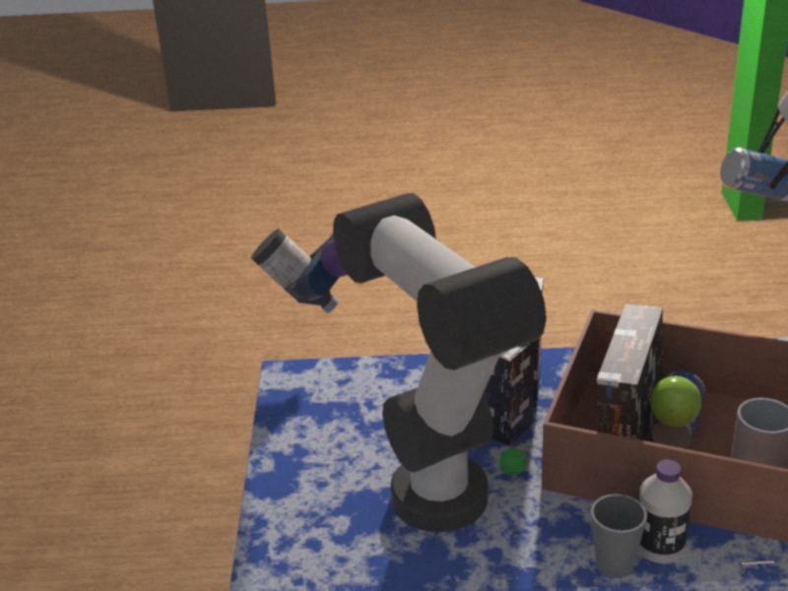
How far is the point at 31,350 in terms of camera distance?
3349 mm

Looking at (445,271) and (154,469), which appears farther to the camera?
(154,469)

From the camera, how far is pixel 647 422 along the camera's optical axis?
1692 mm

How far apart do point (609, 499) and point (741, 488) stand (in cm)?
18.0

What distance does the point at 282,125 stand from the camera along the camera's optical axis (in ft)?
15.150

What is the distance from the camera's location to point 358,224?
5.220ft

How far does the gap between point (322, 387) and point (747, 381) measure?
670 millimetres

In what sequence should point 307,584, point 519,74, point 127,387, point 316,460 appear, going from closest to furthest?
point 307,584 → point 316,460 → point 127,387 → point 519,74

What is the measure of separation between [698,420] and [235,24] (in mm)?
3294

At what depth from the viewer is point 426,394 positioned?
145.8 cm

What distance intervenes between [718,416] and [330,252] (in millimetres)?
644

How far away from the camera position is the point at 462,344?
1282 mm

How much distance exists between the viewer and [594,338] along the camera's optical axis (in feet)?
6.019

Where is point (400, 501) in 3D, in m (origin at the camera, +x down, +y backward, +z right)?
(0.285, -1.588, 0.009)

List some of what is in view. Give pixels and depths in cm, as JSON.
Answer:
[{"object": "bottle", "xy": [665, 513], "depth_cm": 146.8}, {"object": "mug", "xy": [758, 440], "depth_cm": 157.3}]

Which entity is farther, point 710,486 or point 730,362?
point 730,362

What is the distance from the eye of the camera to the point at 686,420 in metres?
1.616

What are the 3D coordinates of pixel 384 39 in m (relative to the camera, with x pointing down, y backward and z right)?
(-1.201, -5.394, -0.044)
